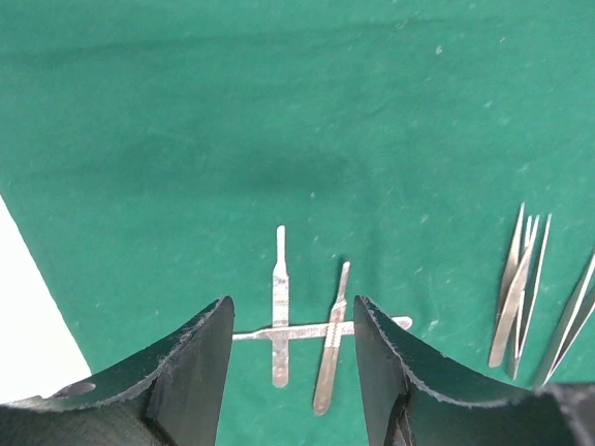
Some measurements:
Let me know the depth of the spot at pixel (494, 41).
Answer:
Depth: 18.8 centimetres.
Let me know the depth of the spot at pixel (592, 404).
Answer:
Depth: 3.1 centimetres.
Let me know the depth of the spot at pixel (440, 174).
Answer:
Depth: 21.6 centimetres.
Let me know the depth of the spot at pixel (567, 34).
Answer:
Depth: 18.8 centimetres.
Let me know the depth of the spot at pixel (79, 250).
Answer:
Depth: 22.3 centimetres.
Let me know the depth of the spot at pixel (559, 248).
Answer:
Depth: 24.3 centimetres.
